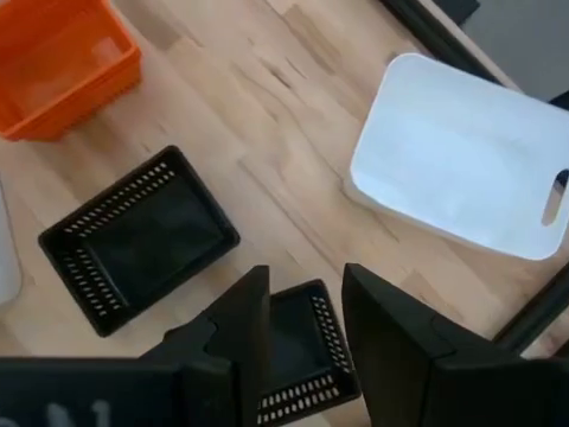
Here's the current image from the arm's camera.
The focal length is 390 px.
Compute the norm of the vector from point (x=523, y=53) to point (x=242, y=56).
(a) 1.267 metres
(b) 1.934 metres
a

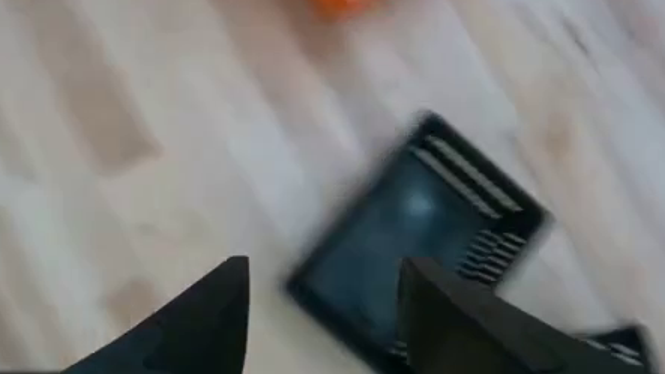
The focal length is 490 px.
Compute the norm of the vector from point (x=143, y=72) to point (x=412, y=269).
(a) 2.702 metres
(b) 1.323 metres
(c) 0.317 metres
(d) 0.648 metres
c

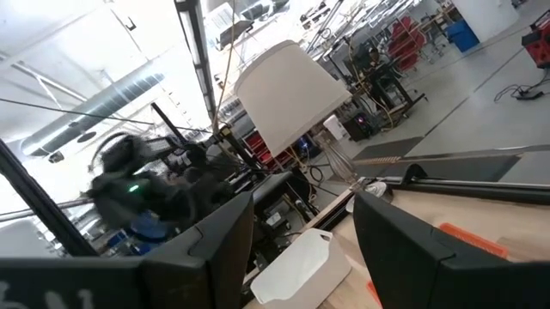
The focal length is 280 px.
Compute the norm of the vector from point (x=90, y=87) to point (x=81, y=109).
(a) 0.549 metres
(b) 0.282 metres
b

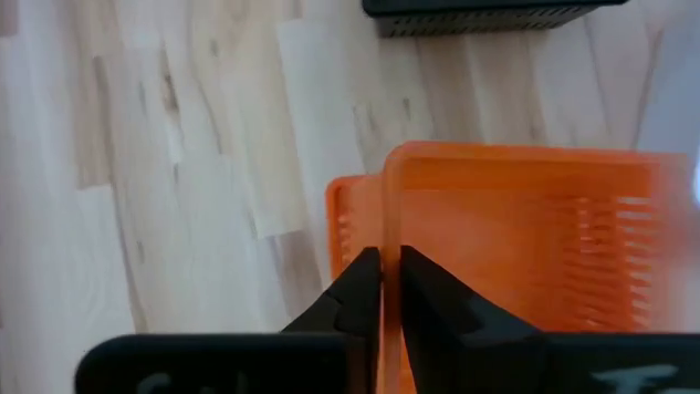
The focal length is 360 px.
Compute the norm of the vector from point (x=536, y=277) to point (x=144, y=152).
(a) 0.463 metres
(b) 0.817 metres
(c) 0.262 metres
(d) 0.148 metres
c

